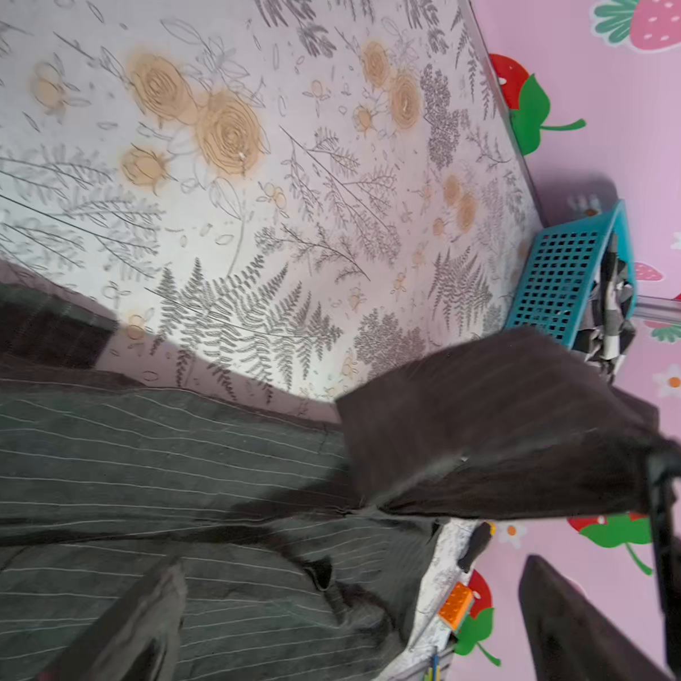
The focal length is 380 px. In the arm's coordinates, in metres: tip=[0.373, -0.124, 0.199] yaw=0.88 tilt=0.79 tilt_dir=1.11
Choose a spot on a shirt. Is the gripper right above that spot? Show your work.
Shirt: at (62, 471)
Spot straight below the gripper: (133, 385)
Gap right in the picture ≈ -0.037 m
Gap up in the picture ≈ -0.037 m
Picture right, in the arm's axes = (cos(yaw), sin(yaw)) = (cos(0.88), sin(0.88)) = (0.637, 0.771)
Picture up, in the arm's axes = (-sin(yaw), cos(yaw)) = (-0.771, 0.637)
Move = gap right × picture right + gap up × picture up = -0.037 × (0.637, 0.771) + (-0.037) × (-0.771, 0.637) = (0.005, -0.052) m
Target = tip + move = (0.373, -0.124) + (0.005, -0.052) = (0.378, -0.176) m
Distance to move = √(0.005² + (-0.052)²) = 0.052 m
Lined up (within 0.02 m)? 0.052 ≥ 0.02, so no
